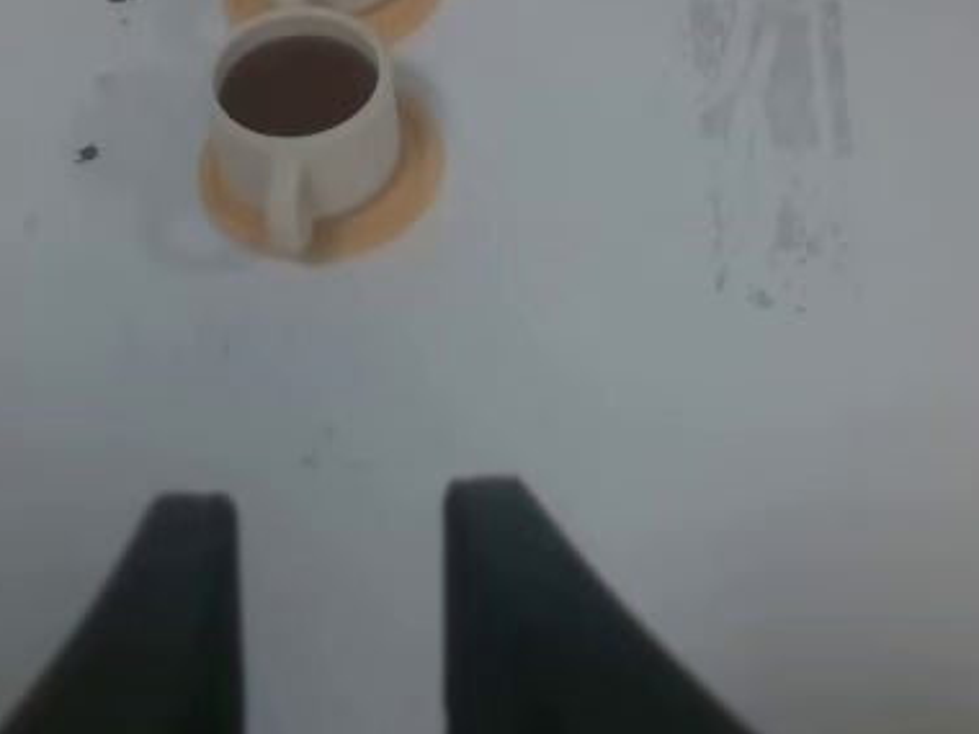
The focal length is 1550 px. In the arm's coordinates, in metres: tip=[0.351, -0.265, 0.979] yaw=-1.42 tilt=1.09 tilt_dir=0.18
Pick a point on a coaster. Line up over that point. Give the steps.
Coaster: at (349, 235)
Going straight down, the gripper lands: below the picture
Gap right in the picture ≈ 0.004 m
Gap up in the picture ≈ 0.217 m
Picture right, in the arm's axes = (cos(yaw), sin(yaw)) = (cos(-1.42), sin(-1.42)) = (0.150, -0.989)
Picture up, in the arm's axes = (-sin(yaw), cos(yaw)) = (0.989, 0.150)
Move = gap right * picture right + gap up * picture up = 0.004 * (0.150, -0.989) + 0.217 * (0.989, 0.150) = (0.215, 0.029) m
New position = tip + move = (0.351, -0.265) + (0.215, 0.029) = (0.566, -0.236) m
Distance to move = sqrt(0.215^2 + 0.029^2) = 0.217 m
Lined up before moving (within 0.02 m)? 0.217 >= 0.02, so no
